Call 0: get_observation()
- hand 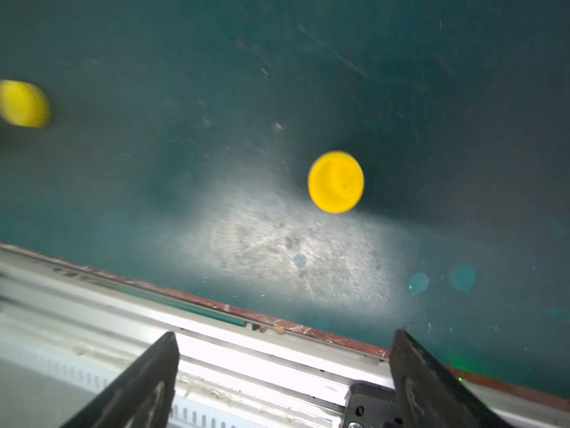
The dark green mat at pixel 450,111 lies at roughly 0.145 m from the camera.
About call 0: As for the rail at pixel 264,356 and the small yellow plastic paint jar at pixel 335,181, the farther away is the rail.
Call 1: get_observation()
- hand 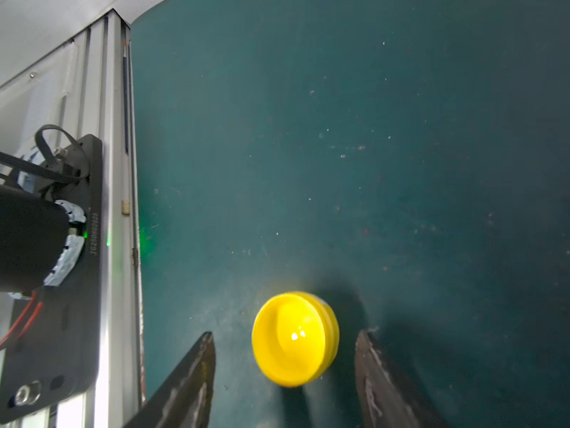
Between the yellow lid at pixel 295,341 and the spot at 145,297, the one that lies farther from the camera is the spot at 145,297.
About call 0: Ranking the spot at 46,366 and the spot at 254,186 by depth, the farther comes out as the spot at 46,366.
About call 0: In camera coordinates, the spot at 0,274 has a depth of 0.250 m.
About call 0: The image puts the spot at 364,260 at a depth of 0.177 m.
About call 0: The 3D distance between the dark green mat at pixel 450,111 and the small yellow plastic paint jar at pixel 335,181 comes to 0.082 m.
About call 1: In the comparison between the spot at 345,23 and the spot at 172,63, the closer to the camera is the spot at 345,23.
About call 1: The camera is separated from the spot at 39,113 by 0.276 m.
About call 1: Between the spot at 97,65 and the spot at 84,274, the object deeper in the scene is the spot at 97,65.
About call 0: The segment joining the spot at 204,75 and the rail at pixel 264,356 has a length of 0.219 m.
